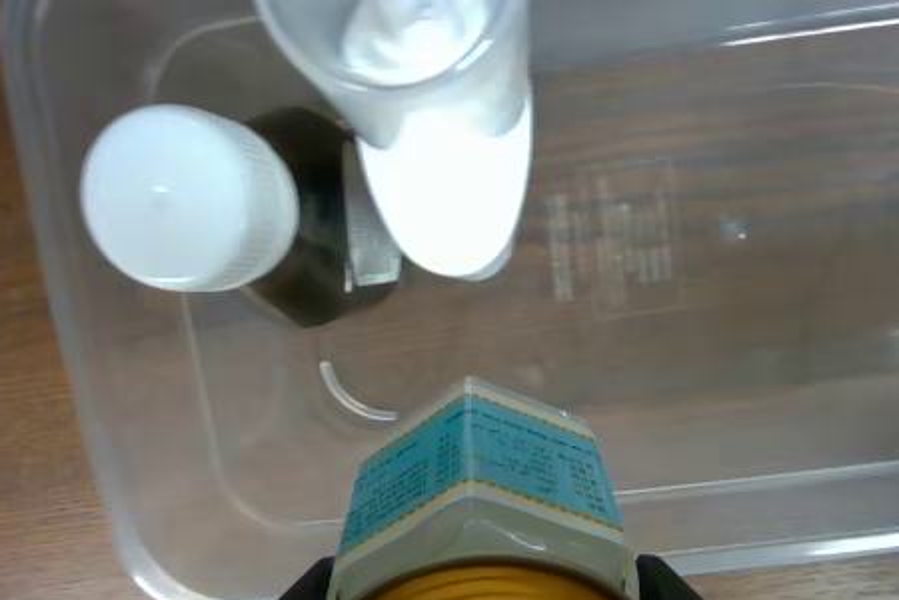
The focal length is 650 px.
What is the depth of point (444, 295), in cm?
22.1
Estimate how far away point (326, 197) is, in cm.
14.3
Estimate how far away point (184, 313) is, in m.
0.224
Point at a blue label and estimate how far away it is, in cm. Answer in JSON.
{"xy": [480, 443], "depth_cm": 9.1}
